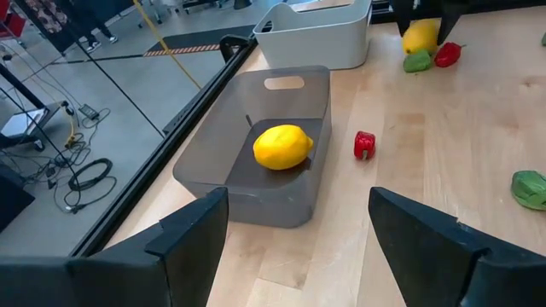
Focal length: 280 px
**Question:** Which side edge of the image, left or right, would the red pepper at [364, 139] reach if pushed sideways along the longest route out?
**Answer:** left

**Question:** When the red pepper at [364, 139] is dragged toward the photo's centre, which side of it leads, left or right?
**Answer:** left

